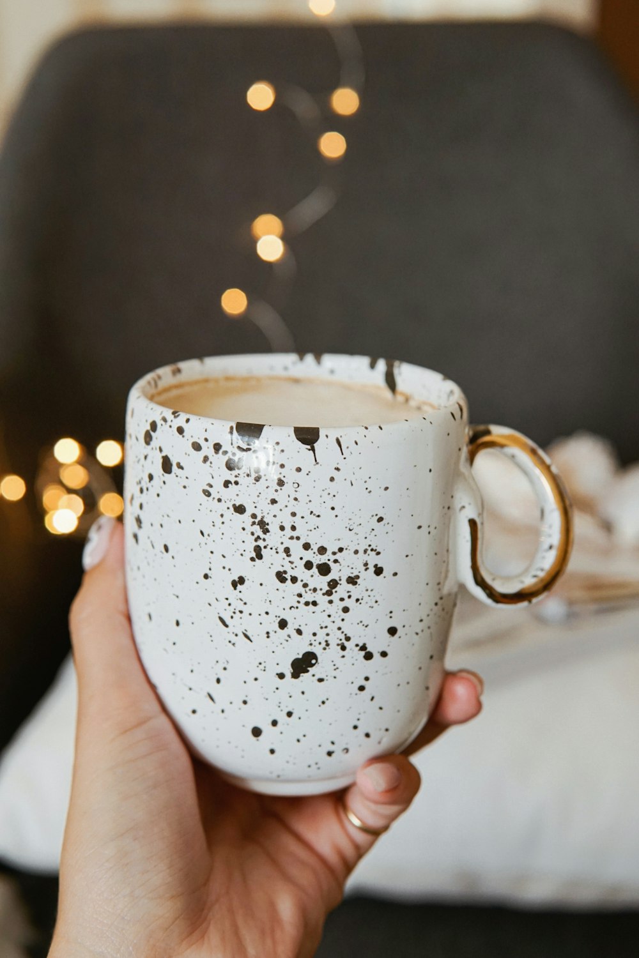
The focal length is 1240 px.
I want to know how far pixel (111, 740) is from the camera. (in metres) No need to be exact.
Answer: 0.34 m
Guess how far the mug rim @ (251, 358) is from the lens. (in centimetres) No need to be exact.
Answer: 35 cm
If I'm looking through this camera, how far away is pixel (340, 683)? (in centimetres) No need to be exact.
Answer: 31 cm
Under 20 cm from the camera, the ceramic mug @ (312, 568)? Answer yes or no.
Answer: no
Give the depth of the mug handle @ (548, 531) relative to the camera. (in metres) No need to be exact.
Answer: 0.33 m
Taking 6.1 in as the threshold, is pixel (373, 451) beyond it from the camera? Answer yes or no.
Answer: yes
